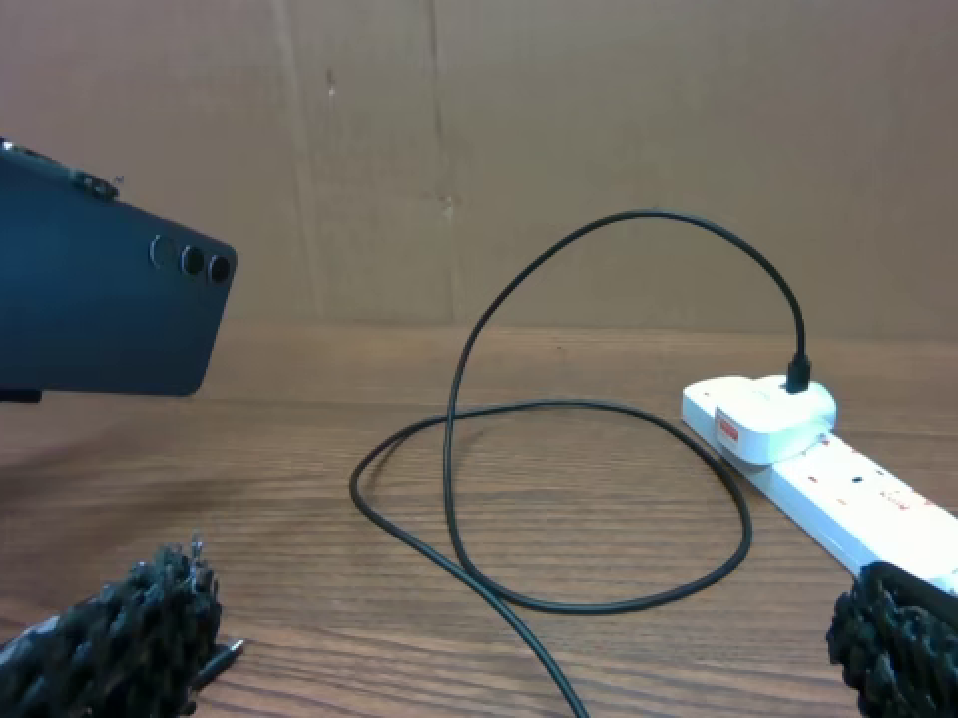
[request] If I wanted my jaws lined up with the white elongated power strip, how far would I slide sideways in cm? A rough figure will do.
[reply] 17 right
